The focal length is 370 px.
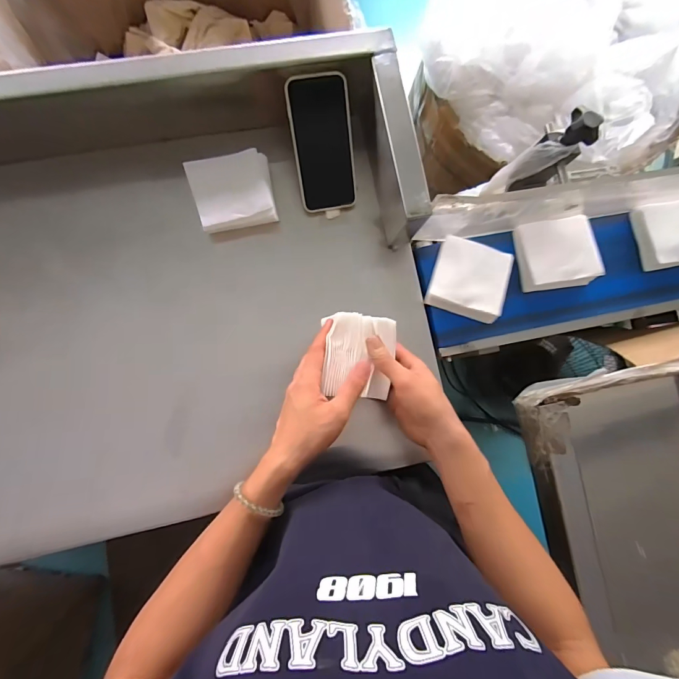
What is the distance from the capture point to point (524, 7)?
0.760 meters

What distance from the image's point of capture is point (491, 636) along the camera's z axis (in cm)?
22.2

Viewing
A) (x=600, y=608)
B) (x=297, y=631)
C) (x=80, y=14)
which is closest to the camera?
(x=297, y=631)

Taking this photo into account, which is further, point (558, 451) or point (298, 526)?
point (558, 451)

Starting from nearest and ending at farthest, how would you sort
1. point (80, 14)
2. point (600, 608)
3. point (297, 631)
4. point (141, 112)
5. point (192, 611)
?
1. point (297, 631)
2. point (192, 611)
3. point (600, 608)
4. point (141, 112)
5. point (80, 14)

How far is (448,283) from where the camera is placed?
0.493 m

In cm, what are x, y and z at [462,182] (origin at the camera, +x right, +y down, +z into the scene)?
(30.6, -39.2, 91.6)

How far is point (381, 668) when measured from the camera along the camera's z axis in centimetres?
20.8

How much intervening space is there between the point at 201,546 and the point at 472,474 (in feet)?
0.888

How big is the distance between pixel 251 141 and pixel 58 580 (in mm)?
1351

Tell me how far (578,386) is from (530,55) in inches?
27.43

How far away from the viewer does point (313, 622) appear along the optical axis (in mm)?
226

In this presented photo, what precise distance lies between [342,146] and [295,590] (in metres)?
0.482

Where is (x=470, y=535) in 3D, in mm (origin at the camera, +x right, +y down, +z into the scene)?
(132, 198, 372)

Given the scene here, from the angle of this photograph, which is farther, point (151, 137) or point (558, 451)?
point (151, 137)

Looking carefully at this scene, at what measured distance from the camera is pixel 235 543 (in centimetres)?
33.3

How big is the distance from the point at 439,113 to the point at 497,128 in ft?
0.437

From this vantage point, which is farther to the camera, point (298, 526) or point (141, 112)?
point (141, 112)

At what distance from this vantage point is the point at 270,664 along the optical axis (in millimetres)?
208

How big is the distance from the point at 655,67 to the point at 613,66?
7.4 centimetres

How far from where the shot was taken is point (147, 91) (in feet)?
1.488

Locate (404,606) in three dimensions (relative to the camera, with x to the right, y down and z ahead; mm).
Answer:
(42, 174, 239)

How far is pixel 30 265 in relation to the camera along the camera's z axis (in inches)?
17.58
